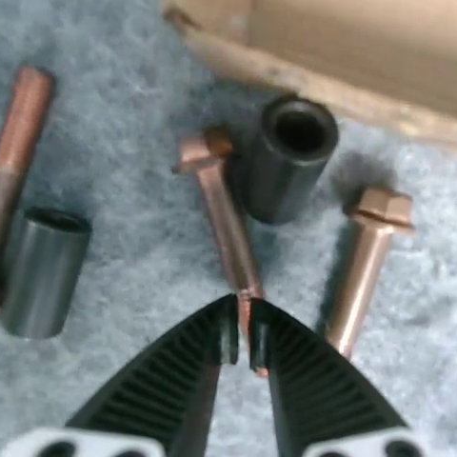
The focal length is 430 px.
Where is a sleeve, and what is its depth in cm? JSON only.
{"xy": [288, 157], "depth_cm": 9.1}
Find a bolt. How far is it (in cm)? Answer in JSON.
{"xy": [226, 223], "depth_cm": 11.9}
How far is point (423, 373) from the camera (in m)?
0.13
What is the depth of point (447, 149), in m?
0.12
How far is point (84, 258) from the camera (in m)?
0.13
